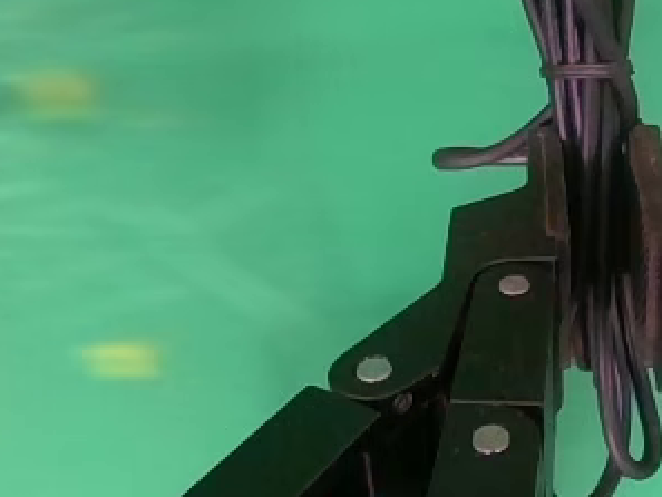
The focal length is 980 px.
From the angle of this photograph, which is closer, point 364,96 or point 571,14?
point 571,14

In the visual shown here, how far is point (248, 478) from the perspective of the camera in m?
0.091

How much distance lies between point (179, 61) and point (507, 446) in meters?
0.227

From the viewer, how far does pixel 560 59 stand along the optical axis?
0.463 ft

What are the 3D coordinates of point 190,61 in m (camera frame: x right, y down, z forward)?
(-0.040, -0.055, 0.296)

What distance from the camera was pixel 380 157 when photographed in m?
0.318

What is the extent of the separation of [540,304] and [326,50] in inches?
8.22

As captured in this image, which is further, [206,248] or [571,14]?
[206,248]

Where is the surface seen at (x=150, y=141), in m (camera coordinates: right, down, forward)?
(-0.051, -0.032, 0.299)

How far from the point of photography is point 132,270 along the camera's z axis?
306mm

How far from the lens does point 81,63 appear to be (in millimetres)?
289

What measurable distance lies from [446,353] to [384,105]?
0.217m

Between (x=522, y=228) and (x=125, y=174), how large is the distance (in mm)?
192

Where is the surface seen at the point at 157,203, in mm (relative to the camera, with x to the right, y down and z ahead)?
(-49, -14, 303)

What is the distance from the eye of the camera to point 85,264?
302mm

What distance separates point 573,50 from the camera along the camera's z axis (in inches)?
5.47

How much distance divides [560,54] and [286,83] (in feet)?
0.565

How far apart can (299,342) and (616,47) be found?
205mm

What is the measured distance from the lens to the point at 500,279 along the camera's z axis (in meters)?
0.116

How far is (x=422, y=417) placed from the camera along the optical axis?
0.104 meters
